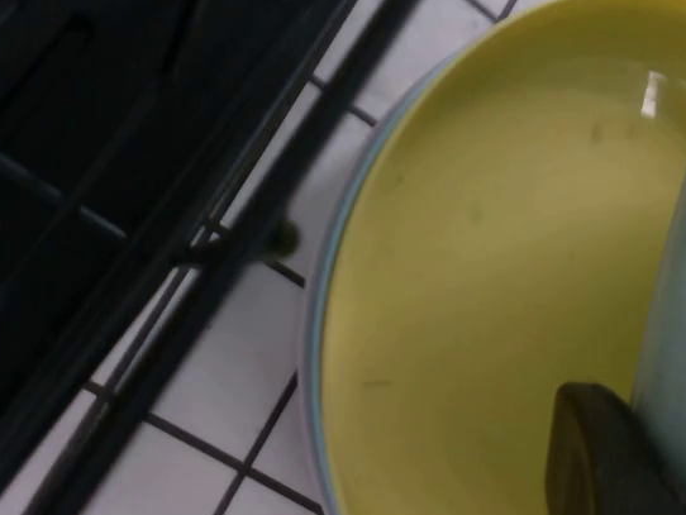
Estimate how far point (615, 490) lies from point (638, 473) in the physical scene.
0.5 centimetres

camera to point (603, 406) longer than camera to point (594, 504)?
yes

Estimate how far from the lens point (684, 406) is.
9.3 centimetres

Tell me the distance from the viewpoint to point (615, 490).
8.4 centimetres

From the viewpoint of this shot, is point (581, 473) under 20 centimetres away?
yes

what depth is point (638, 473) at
8.8 centimetres

